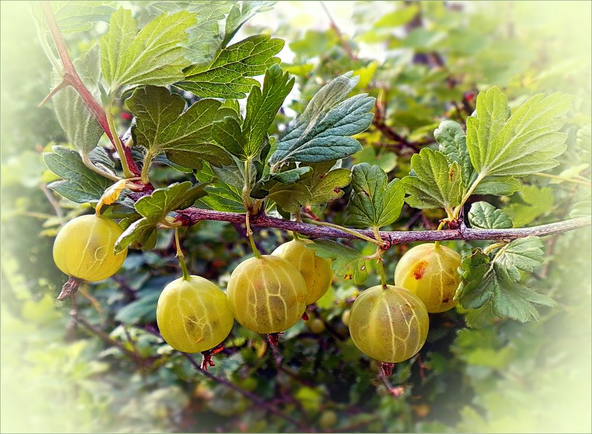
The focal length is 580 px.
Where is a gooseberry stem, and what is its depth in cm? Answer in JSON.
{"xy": [344, 230], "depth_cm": 13.9}
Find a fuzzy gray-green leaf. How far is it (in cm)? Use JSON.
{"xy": [327, 125], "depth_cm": 12.7}
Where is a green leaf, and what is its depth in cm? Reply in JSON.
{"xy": [76, 106], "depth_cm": 13.9}
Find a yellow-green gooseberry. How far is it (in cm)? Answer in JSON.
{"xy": [266, 294], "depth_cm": 12.7}
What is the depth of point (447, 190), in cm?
13.9
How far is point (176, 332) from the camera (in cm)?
13.0
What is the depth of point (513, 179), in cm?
14.6
